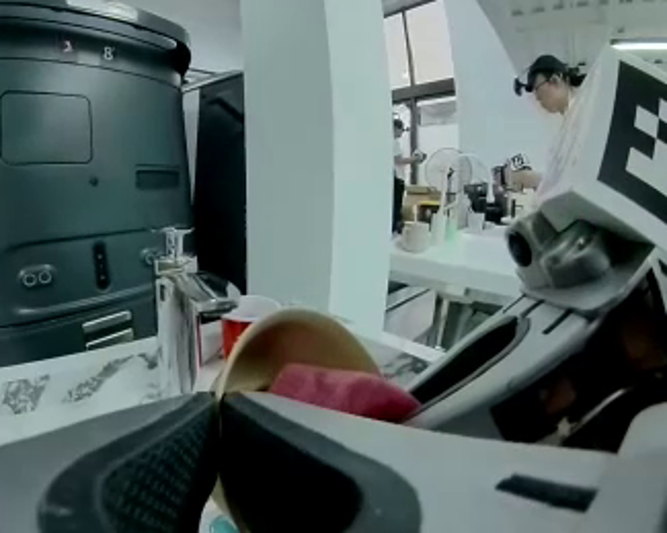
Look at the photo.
I want to know how far the point at (214,29) is from the camera. In cm, please. No need to be exact. Answer in JSON.
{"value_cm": 376}
Depth to the point at (115,39), please. In cm, please. No need to be exact. Answer in JSON.
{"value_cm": 39}
Depth estimate for the point at (302,425), please. In cm, please. No need to be exact. Answer in JSON.
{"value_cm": 9}
Can you see whether the point at (280,142) or the point at (177,357) is farther from the camera? Answer in JSON.
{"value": "point at (280,142)"}
distance camera the point at (249,60)
In cm, please. No need to be exact. Answer in JSON.
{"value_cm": 58}
I need to know: is the point at (120,285) over 30cm from the camera? Answer in JSON.
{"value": true}
